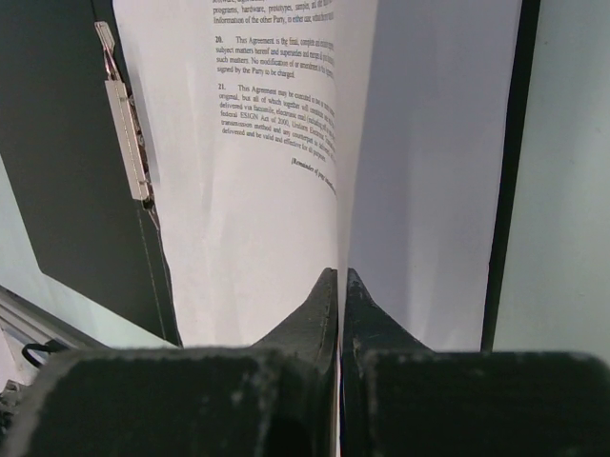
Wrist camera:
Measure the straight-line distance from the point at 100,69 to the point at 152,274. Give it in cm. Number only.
14.9

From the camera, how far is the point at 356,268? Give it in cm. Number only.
19.7

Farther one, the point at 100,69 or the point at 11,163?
point at 11,163

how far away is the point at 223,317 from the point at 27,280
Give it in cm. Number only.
39.0

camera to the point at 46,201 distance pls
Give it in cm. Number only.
41.0

